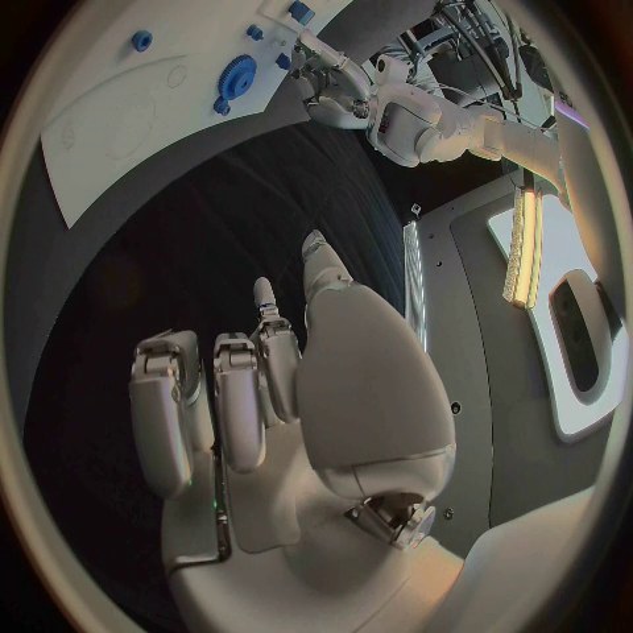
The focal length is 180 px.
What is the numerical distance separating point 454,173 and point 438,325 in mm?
1973

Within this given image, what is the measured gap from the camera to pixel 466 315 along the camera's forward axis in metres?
1.214

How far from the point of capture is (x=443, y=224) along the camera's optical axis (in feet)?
6.280

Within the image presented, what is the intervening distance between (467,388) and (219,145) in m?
1.680

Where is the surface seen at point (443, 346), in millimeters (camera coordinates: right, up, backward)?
(1142, -208, -1273)

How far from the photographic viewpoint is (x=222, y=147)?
29.3 centimetres

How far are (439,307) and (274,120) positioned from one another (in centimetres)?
177.6

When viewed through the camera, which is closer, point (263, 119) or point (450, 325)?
point (263, 119)

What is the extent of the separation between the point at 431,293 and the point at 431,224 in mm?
1103

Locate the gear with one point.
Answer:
[238, 74]

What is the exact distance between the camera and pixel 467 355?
3.528 feet

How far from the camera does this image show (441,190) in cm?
201.4

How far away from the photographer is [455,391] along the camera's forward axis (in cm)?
103.7

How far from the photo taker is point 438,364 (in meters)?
1.235

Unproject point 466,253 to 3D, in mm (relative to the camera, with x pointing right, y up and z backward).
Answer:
(1688, 541, -1456)

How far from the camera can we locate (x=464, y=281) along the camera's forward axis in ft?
4.447

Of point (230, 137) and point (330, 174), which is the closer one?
point (230, 137)
